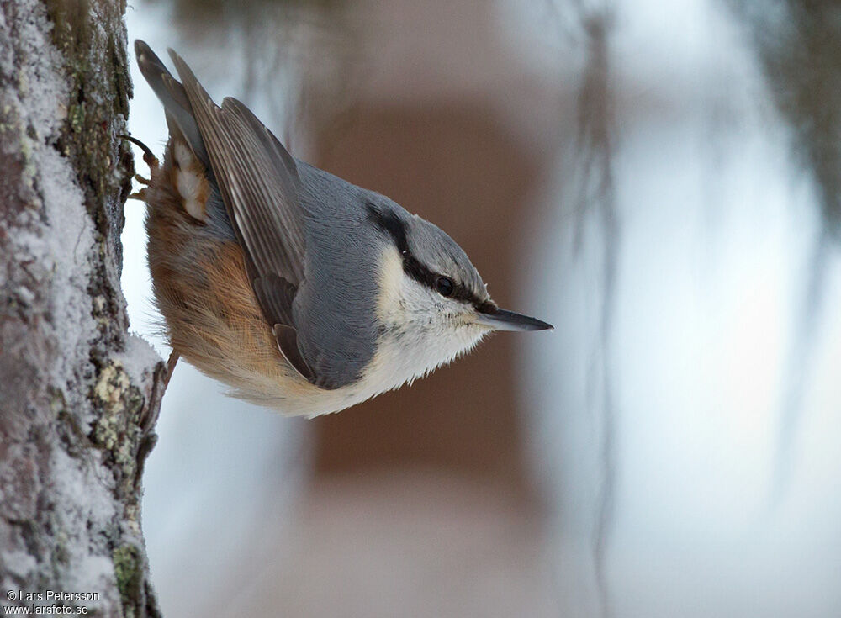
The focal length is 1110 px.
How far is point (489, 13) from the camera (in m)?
0.291
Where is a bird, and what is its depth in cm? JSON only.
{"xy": [293, 266], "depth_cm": 26.3}
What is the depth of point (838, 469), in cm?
28.9
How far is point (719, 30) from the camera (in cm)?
24.2
